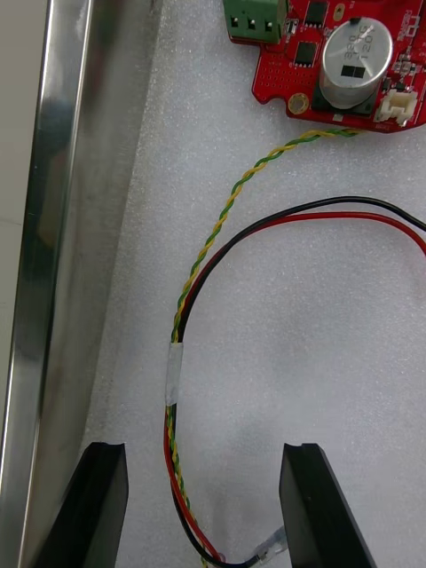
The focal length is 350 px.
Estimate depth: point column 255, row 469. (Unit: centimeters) 12.9 centimeters
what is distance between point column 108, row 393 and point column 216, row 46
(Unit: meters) 0.122 meters
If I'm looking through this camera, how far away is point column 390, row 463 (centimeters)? 12.5 centimeters
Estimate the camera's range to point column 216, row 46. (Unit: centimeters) 10.7 centimeters
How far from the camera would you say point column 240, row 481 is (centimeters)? 13.0 centimeters
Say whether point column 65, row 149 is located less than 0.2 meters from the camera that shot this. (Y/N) Y
